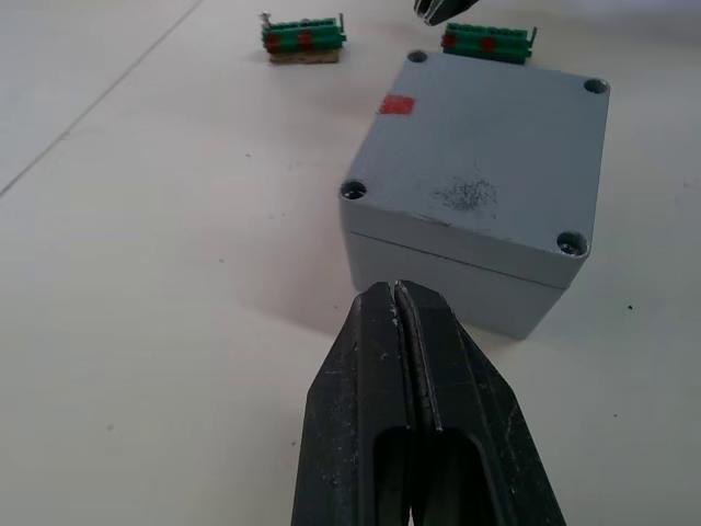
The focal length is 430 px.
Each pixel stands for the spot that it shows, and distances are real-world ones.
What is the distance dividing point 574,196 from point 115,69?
10.65 inches

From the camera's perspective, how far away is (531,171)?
0.12m

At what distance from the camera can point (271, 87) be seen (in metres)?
0.24

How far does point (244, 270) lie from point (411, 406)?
5.13 inches

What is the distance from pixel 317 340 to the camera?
16.2 centimetres

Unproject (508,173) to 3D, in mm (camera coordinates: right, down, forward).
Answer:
(45, -25, 123)

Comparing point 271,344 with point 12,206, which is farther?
point 12,206

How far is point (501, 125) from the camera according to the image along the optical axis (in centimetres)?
13.5

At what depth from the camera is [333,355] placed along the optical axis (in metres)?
0.07

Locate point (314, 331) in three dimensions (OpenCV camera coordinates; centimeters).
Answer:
(-1.4, 2.7, 16.4)

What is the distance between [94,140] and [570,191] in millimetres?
232

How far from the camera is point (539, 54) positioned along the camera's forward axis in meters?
0.25

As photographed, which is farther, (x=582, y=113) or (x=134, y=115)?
(x=134, y=115)

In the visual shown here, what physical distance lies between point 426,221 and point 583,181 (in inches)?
1.85

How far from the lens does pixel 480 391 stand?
0.206ft

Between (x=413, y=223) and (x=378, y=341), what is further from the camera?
(x=413, y=223)

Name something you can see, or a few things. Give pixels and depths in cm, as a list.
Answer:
- lid (487,166): 12.5 cm

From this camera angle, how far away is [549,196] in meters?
0.12
